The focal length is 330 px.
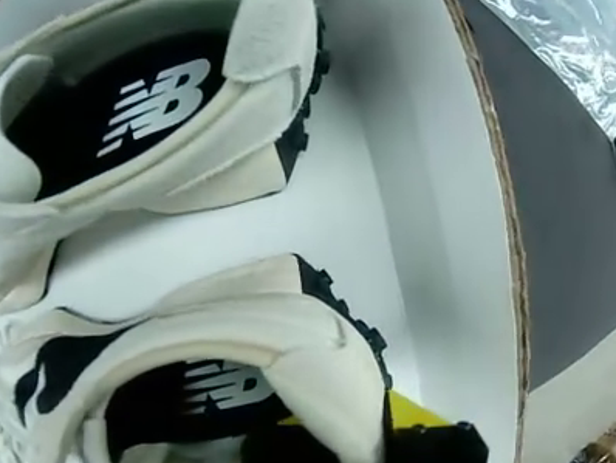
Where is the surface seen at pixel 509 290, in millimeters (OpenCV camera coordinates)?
(65, 18, 90)

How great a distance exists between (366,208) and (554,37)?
24.1 cm

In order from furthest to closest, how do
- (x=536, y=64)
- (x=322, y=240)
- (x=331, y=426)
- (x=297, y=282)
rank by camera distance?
(x=536, y=64)
(x=322, y=240)
(x=297, y=282)
(x=331, y=426)

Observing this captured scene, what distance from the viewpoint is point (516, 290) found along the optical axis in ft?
0.289

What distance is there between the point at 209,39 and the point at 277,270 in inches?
4.45

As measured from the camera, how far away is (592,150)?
0.211 metres

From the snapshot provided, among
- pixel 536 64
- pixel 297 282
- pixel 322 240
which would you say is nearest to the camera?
pixel 297 282

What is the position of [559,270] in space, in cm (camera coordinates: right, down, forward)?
(20.4, 2.5, 20.8)

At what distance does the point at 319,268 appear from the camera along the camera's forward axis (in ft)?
0.574

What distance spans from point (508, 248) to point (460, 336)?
5.9cm

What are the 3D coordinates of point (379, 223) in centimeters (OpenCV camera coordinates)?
(4.0, -0.5, 18.0)

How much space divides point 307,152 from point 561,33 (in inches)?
10.07

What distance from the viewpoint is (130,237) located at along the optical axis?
16.3 centimetres

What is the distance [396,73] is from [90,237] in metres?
0.180

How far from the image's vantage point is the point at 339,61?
0.174m

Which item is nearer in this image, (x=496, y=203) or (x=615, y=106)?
(x=496, y=203)

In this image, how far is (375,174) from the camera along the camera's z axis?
7.01 inches

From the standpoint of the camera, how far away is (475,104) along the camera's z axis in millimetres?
87

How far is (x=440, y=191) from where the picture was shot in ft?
0.397

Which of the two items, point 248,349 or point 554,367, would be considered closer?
point 248,349

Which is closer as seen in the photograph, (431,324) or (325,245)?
(431,324)

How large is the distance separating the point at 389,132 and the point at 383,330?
11.0 centimetres

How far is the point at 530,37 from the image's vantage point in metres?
0.195
